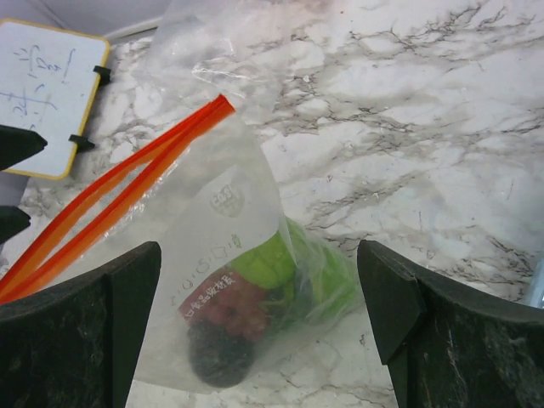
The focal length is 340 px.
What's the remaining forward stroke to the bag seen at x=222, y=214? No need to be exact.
Roughly 0.05m.

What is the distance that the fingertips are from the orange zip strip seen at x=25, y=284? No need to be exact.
Roughly 0.14m.

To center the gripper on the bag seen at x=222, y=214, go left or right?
Left.

